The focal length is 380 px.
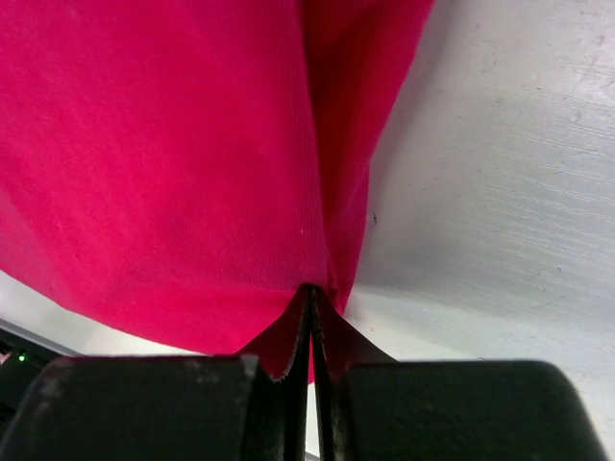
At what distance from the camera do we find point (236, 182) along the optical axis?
110 mm

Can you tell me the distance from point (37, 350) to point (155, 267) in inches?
17.24

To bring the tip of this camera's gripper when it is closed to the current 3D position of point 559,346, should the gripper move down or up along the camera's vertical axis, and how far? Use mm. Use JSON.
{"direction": "down", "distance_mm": 20}

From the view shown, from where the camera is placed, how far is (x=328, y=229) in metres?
0.114

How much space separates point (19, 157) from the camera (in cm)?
13.9

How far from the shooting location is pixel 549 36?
69 mm

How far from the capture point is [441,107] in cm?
8.5

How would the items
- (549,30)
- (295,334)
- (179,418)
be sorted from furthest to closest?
(295,334)
(549,30)
(179,418)

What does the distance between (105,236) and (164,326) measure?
0.056 m

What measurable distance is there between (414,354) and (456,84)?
0.397 ft

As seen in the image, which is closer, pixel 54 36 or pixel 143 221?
pixel 54 36

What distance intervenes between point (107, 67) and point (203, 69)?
3.0 cm

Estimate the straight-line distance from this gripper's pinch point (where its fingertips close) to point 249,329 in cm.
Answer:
3.7

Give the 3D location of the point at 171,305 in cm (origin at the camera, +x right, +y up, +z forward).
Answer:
(-6.5, -3.1, 17.0)

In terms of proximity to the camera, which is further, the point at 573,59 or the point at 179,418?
the point at 573,59

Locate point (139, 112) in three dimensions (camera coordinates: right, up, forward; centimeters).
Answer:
(-5.0, 3.5, 10.6)

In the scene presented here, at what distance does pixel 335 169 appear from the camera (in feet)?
0.325

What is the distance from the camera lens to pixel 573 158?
0.272 feet

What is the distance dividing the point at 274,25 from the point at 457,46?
0.038 m

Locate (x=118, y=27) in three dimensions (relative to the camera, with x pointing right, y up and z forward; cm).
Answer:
(-4.7, 5.1, 9.0)

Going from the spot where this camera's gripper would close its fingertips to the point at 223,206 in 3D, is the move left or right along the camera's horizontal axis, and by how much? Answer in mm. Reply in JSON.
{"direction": "left", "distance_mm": 27}

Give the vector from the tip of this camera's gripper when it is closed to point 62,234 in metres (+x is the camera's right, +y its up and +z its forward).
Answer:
(-0.110, 0.019, 0.015)

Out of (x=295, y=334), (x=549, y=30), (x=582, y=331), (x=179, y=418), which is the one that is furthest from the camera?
(x=582, y=331)

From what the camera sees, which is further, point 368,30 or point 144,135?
point 144,135

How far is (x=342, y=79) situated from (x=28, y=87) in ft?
0.323

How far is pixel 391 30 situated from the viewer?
2.91 inches

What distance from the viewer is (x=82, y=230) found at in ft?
0.510
